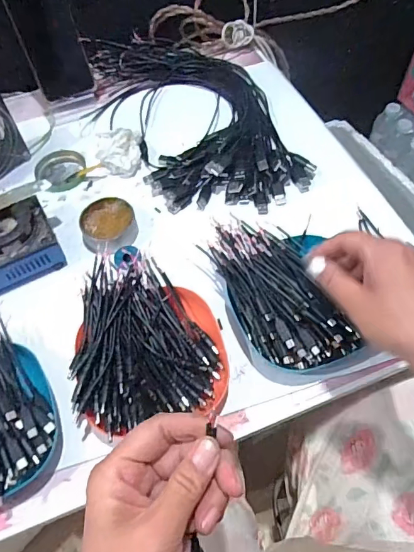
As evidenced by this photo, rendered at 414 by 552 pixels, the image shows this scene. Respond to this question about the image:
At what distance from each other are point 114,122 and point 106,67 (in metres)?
0.11

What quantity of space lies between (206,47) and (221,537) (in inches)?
26.31

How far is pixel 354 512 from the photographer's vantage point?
17.23 inches

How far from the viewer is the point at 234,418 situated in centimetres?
40.5

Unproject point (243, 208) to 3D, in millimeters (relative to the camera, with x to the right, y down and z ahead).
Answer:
(45, -82, 534)

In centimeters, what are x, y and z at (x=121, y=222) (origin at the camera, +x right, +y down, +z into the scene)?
(-9.9, -6.2, 51.1)

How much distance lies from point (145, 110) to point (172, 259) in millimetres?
257

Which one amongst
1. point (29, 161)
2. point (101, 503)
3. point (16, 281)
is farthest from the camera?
point (29, 161)

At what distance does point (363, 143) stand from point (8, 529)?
0.92 meters

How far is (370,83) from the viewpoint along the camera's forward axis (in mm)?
1005

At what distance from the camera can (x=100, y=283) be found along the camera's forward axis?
436mm

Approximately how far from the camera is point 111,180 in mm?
570

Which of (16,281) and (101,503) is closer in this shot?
(101,503)

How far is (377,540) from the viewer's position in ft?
1.37

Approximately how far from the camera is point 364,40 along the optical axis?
0.95 metres

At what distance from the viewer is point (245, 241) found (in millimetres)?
448

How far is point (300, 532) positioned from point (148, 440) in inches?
12.60

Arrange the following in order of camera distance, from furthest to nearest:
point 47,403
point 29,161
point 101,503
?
point 29,161 > point 47,403 > point 101,503

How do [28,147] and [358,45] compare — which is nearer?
[28,147]

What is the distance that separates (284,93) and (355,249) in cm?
36.9

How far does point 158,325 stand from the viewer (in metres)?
0.43

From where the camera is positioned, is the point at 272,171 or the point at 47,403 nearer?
the point at 47,403

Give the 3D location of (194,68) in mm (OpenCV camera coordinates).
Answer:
(-18, -310, 658)
